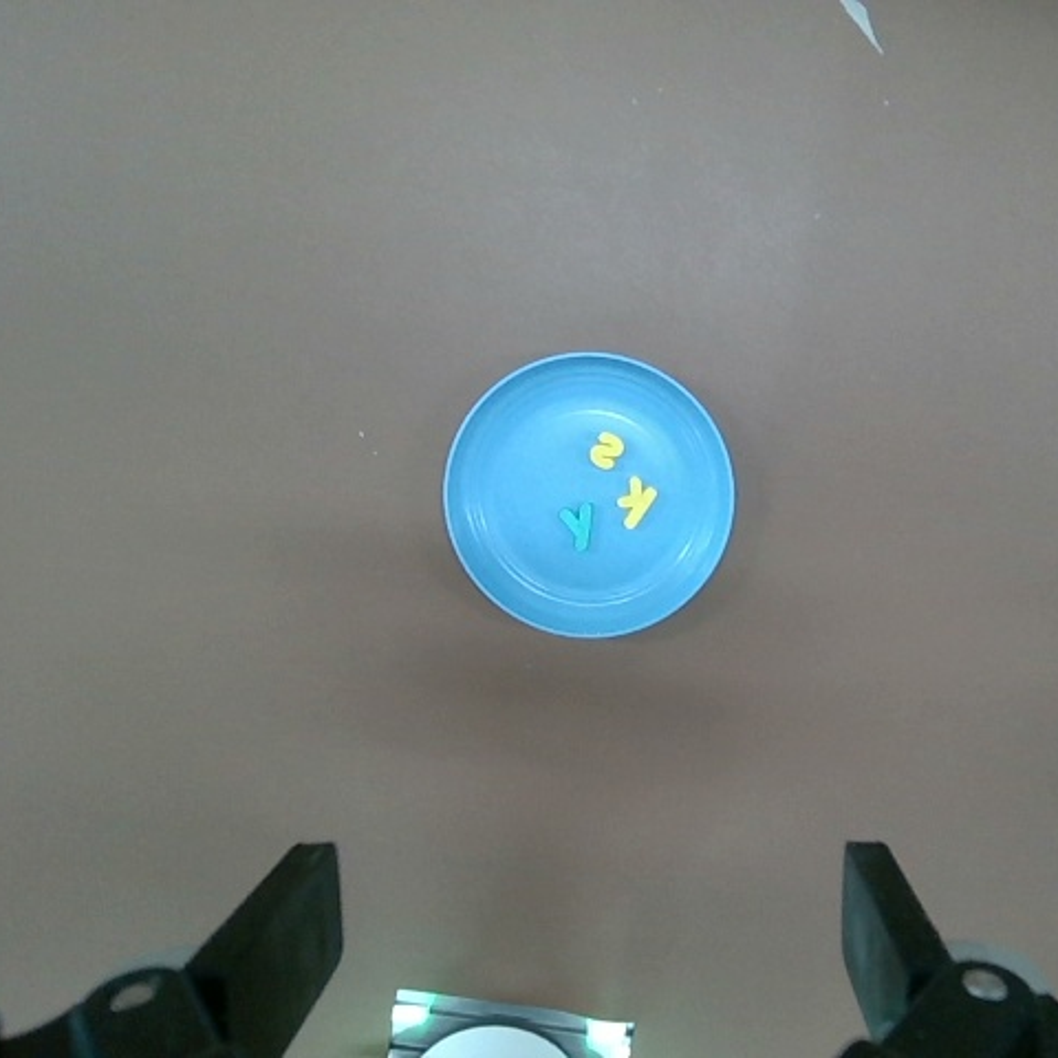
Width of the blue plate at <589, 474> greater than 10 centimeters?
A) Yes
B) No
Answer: A
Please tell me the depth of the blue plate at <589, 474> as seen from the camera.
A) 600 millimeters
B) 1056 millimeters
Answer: A
